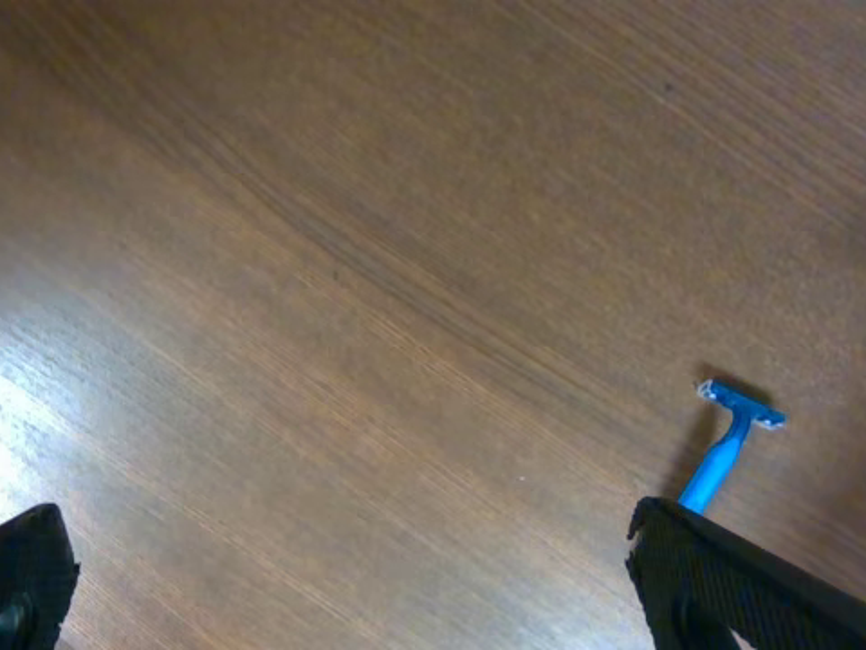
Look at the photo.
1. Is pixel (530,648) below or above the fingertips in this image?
below
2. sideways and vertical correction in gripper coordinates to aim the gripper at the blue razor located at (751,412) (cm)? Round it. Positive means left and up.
-21, -10
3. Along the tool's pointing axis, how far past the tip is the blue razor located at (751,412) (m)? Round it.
0.19
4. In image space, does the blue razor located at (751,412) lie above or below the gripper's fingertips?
above
